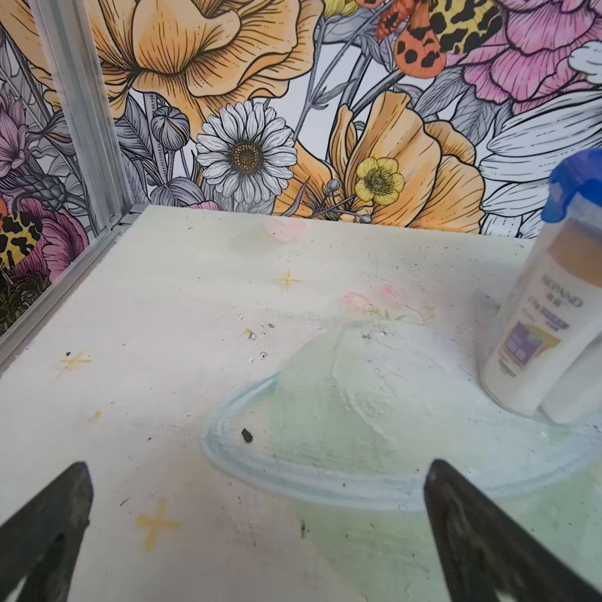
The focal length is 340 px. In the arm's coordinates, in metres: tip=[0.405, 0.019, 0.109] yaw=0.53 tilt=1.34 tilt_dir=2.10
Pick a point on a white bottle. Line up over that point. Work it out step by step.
White bottle: at (557, 334)
Spot straight below the gripper: (261, 579)
Error right in the image ≈ 0.163 m
Error up in the image ≈ 0.088 m
Image right, in the arm's axes = (cos(yaw), sin(yaw)) = (cos(0.53), sin(0.53)) = (0.863, 0.506)
Image up, in the arm's axes = (-sin(yaw), cos(yaw)) = (-0.506, 0.863)
Move = error right · image right + error up · image up = 0.163 · (0.863, 0.506) + 0.088 · (-0.506, 0.863) = (0.096, 0.158) m
Goal = tip + move = (0.405, 0.019) + (0.096, 0.158) = (0.501, 0.177) m
Distance to move = √(0.096² + 0.158²) = 0.185 m
Lined up before the move (within 0.02 m)? 0.185 ≥ 0.02, so no
